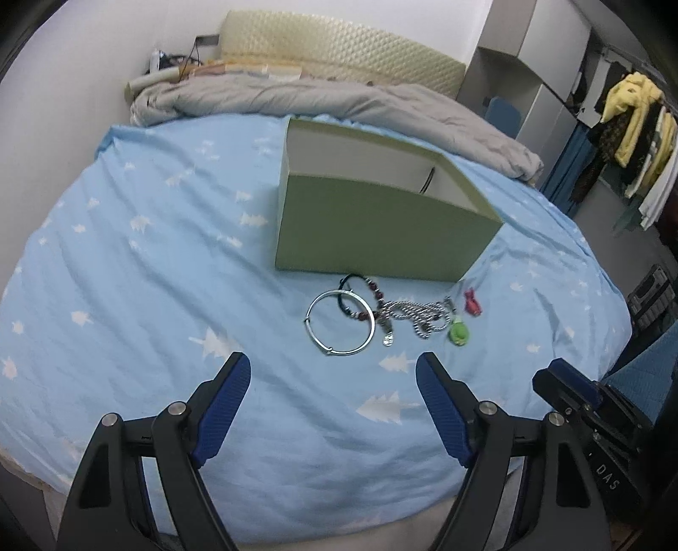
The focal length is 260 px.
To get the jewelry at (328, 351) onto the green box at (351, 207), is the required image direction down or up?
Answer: up
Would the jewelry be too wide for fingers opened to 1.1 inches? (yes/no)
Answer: yes
